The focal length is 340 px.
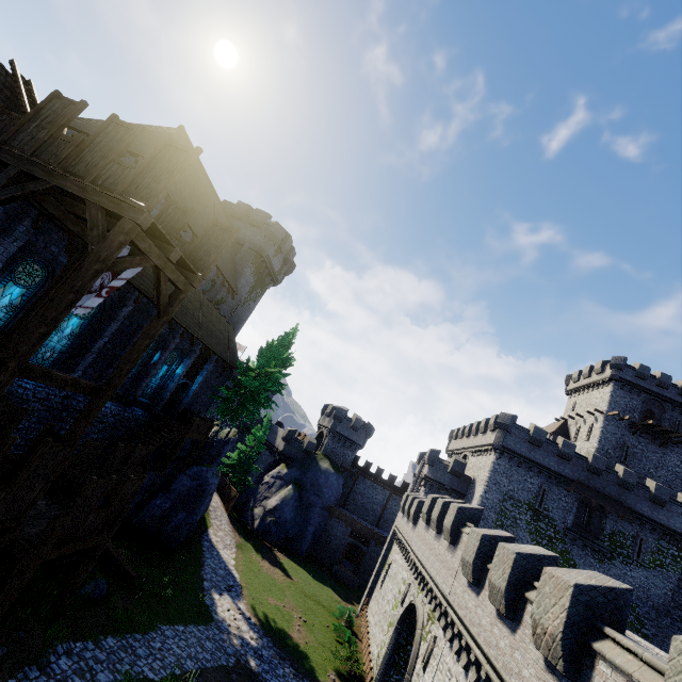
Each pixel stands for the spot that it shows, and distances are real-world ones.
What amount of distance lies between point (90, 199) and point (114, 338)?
11947mm

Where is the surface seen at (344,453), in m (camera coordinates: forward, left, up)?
(48.47, -0.53, -15.98)

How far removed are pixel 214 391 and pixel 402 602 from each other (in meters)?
21.9

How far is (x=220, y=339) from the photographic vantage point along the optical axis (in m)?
28.7

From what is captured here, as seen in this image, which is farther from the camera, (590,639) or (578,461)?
(578,461)

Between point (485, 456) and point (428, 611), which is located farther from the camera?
point (485, 456)

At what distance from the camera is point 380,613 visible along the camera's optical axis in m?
26.1

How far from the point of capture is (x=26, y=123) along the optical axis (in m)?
9.32

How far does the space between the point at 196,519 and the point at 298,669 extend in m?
12.4

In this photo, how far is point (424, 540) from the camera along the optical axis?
72.2 ft

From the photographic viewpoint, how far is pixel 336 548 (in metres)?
40.2

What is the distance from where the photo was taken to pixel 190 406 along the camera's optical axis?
28.5m

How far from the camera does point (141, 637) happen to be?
14680mm

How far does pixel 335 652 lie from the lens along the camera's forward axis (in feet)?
72.6

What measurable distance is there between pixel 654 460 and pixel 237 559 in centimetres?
4737

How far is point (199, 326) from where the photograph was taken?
974 inches

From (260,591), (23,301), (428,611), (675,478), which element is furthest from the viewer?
(675,478)

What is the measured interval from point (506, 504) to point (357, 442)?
809 inches

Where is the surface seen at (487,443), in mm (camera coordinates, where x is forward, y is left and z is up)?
(38250, -16436, -11535)

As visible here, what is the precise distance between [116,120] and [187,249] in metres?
3.79

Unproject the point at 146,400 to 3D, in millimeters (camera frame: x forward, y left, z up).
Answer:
(22891, 13055, -3970)

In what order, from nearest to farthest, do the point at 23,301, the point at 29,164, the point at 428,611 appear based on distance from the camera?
the point at 29,164 → the point at 23,301 → the point at 428,611
